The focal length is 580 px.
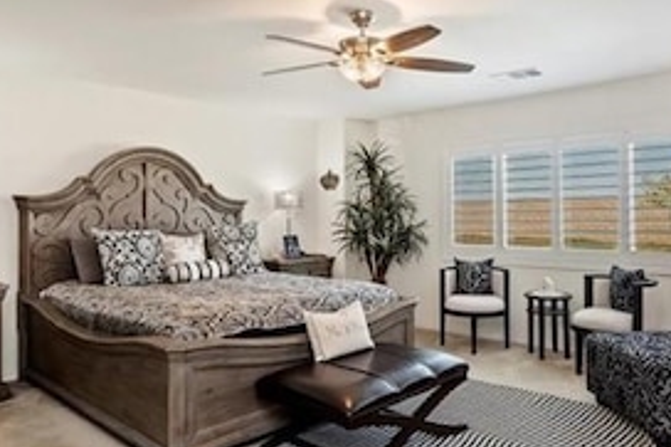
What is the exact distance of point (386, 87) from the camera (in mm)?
5201

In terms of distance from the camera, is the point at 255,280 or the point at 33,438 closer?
the point at 33,438

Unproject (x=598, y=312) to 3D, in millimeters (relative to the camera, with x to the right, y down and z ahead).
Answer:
(2152, 712, 4745)

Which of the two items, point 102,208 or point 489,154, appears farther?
point 489,154

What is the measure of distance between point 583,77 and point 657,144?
0.86m

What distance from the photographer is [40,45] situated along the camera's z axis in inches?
154

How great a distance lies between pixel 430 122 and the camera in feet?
21.5

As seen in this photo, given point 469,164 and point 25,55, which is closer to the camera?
point 25,55

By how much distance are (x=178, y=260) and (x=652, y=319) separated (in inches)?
160

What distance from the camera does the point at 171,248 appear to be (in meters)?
4.92

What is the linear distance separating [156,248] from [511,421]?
301cm

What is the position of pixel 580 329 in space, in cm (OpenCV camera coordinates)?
(201, 85, 474)

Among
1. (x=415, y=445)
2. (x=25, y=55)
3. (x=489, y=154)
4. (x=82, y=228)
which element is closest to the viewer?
(x=415, y=445)

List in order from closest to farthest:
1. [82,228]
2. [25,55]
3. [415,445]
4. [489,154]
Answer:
[415,445]
[25,55]
[82,228]
[489,154]

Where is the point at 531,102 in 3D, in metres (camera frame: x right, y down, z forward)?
(1.96, -1.22, 5.71)

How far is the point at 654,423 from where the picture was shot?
3.32 m

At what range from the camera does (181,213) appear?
553cm

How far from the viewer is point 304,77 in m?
4.80

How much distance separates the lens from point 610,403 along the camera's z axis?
379 cm

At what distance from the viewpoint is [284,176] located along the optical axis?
6.55 metres

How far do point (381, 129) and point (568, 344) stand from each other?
10.5 ft

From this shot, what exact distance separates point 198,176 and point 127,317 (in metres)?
2.46

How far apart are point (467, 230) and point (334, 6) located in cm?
374
